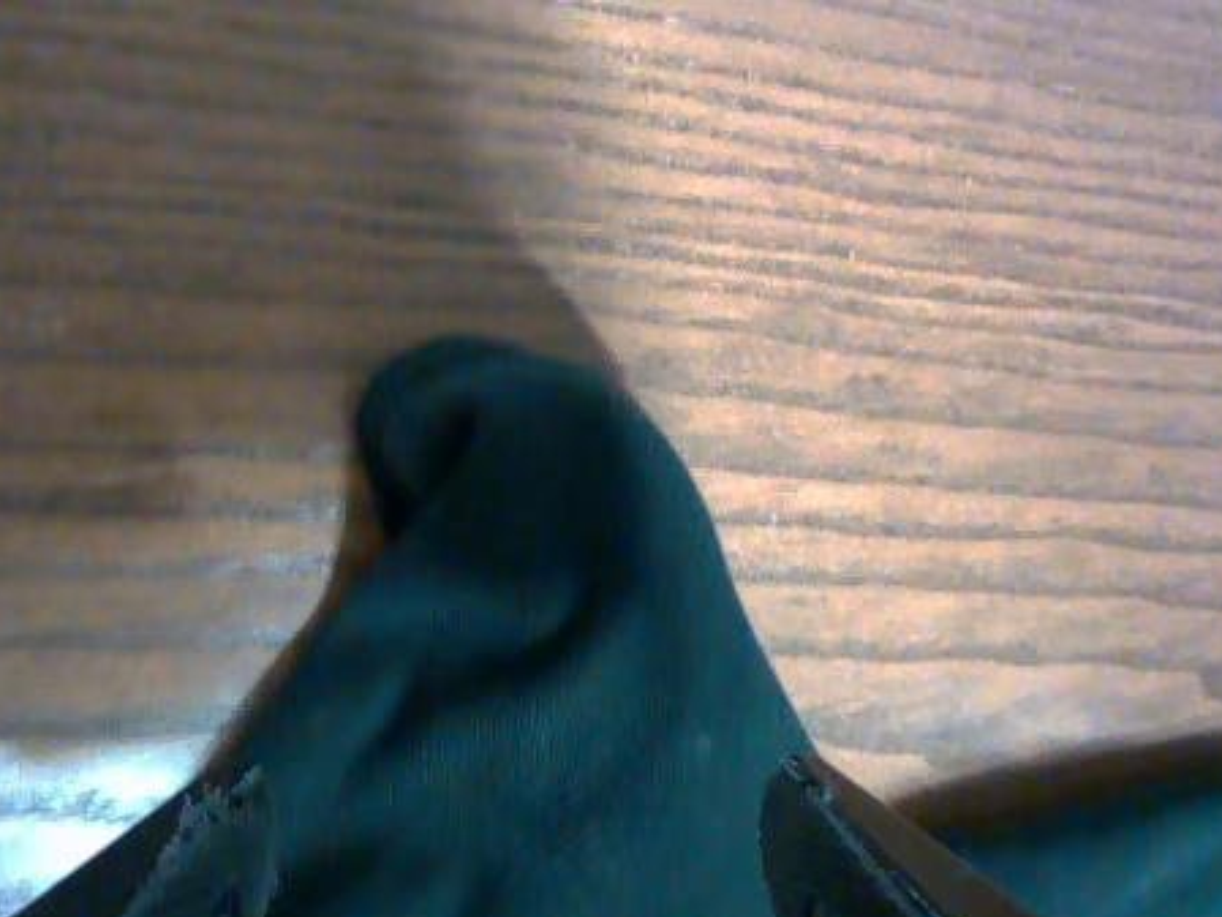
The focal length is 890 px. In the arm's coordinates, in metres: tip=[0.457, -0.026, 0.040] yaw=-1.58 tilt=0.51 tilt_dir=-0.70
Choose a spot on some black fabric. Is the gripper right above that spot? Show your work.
Black fabric: pixel (523, 733)
Spot straight below the gripper: (414, 686)
Error right in the image ~ 0.017 m
Error up in the image ~ -0.009 m
Image right, in the arm's axes = (cos(yaw), sin(yaw)) = (cos(-1.58), sin(-1.58)) = (-0.009, -1.000)
Image up, in the arm's axes = (-sin(yaw), cos(yaw)) = (1.000, -0.009)
Move = error right * image right + error up * image up = 0.017 * (-0.009, -1.000) + (-0.009) * (1.000, -0.009) = (-0.009, -0.017) m
Target = tip + move = (0.457, -0.026) + (-0.009, -0.017) = (0.448, -0.043) m
Distance to move = sqrt((-0.009)**2 + (-0.017)**2) = 0.019 m
Lined up (within 0.02 m)? 0.019 < 0.02, so yes
